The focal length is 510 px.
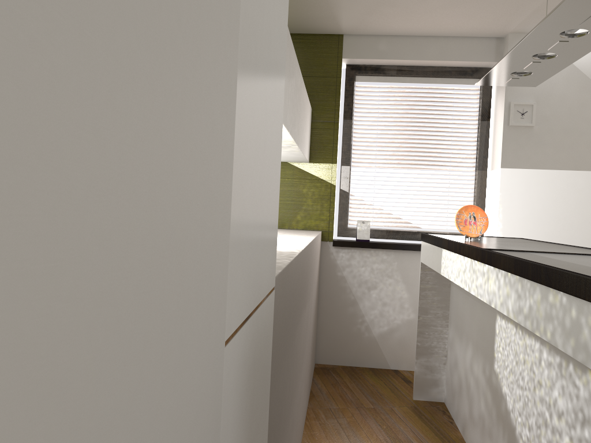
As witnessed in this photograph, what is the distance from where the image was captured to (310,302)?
2980 mm

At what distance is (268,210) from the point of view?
1.04 meters

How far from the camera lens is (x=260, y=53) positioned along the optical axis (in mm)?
847

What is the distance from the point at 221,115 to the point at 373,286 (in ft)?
12.0

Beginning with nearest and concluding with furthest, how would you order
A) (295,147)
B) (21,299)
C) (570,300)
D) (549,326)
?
1. (21,299)
2. (570,300)
3. (549,326)
4. (295,147)

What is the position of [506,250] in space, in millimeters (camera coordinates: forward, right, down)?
(1980, 816, 113)

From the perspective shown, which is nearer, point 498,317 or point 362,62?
point 498,317

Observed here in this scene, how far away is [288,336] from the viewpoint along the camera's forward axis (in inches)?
65.9

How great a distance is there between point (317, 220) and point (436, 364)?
1.43m

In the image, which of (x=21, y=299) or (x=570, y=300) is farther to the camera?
(x=570, y=300)

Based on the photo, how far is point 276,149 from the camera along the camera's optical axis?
1100mm

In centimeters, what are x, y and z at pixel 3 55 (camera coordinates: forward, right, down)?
(21, -12, -7)

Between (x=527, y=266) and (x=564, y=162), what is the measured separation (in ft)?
9.19

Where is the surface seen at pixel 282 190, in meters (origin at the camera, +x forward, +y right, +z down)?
(4.17, -0.11, -0.25)

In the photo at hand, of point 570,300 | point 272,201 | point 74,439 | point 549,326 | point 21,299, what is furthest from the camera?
point 549,326

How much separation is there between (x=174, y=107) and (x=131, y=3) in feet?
0.34

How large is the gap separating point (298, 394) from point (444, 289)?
5.00 ft

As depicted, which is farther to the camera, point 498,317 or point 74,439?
point 498,317

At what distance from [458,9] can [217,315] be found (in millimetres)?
3482

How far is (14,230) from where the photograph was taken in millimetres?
227

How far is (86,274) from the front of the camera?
0.96ft

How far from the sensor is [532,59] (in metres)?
2.33

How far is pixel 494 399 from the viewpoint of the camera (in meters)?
2.38
